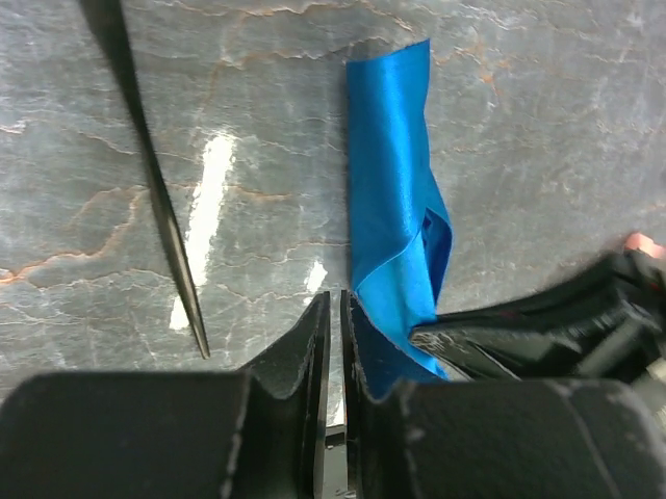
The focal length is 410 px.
would 11 cm of forward travel leave the gripper short of the cloth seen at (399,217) Answer: No
Would moving the gripper 16 cm in its pointing direction leave it still before the thin black utensil? Answer: No
which way to nudge the arm for the cloth, left or right Answer: right
How far do the fingertips need to slide left or right to match up with the thin black utensil? (Unit: cm) Answer: 9.3 to the left
